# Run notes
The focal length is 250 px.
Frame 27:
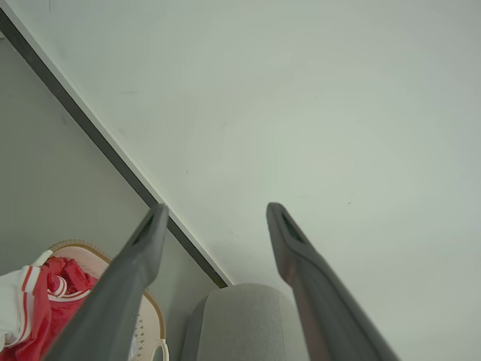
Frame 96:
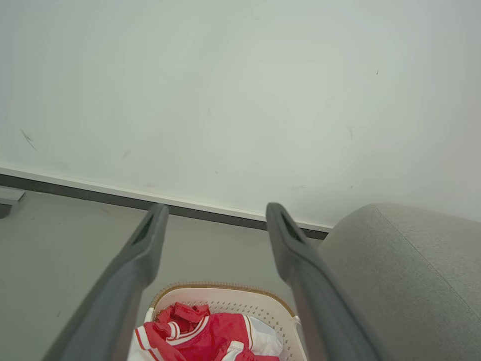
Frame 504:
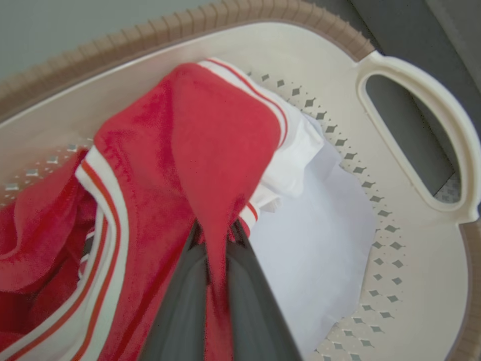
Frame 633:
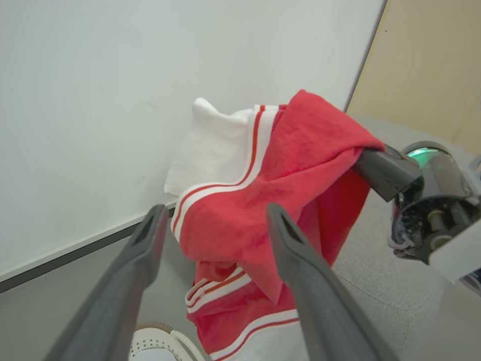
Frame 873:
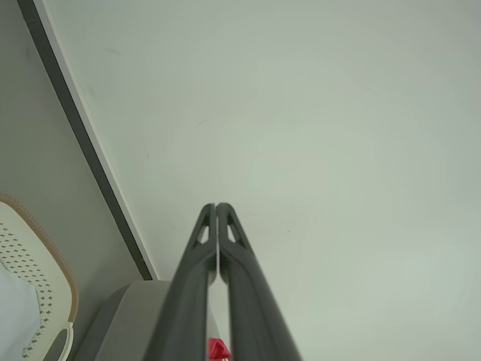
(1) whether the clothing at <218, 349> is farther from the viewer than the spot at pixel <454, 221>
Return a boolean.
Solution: False
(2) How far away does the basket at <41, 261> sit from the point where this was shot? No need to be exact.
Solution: Approx. 39 centimeters
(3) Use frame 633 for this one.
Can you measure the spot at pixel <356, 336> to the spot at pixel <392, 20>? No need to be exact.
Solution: Approx. 171 centimeters
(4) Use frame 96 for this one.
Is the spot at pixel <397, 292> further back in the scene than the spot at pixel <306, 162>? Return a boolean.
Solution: False
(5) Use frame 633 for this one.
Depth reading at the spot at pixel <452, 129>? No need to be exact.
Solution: Approx. 133 centimeters
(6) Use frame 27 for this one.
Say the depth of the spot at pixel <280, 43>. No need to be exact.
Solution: Approx. 59 centimeters
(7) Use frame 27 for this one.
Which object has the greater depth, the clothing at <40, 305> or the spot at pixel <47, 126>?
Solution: The spot at pixel <47, 126>
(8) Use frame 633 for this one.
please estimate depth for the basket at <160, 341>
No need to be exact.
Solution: Approx. 46 centimeters
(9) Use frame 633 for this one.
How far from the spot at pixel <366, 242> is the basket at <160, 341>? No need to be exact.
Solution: Approx. 44 centimeters
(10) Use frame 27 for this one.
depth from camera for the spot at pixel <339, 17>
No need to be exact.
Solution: Approx. 57 centimeters
